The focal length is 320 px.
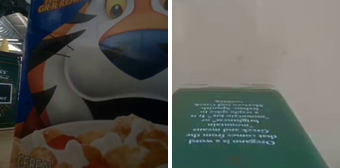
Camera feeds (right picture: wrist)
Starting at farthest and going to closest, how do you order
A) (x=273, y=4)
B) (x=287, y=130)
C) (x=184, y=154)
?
(x=273, y=4), (x=287, y=130), (x=184, y=154)

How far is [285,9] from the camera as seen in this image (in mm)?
165

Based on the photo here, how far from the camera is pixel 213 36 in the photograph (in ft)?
0.533

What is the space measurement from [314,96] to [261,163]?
10.5 cm

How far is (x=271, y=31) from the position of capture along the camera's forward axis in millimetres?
166

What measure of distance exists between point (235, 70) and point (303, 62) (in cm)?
3.4

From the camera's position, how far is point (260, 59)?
0.168 m

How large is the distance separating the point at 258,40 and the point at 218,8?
25 mm

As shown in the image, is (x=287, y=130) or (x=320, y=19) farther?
(x=320, y=19)

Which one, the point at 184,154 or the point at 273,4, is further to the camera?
the point at 273,4

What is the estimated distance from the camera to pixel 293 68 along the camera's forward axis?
17.1 centimetres

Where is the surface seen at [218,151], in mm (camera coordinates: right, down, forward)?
(-9, 17, 79)

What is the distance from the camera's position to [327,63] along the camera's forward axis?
173 mm

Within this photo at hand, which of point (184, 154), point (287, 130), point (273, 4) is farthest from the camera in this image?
point (273, 4)

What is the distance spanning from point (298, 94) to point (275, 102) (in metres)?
0.051

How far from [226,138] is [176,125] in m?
0.018

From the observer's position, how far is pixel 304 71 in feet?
0.564

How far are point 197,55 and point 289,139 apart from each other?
0.087 meters

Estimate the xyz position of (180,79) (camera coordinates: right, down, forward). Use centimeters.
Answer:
(-3.9, -0.2, 16.3)

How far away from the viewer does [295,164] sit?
0.249 feet

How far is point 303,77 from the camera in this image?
6.79 inches

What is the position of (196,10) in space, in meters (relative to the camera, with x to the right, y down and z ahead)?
(-0.029, -0.036, 0.159)
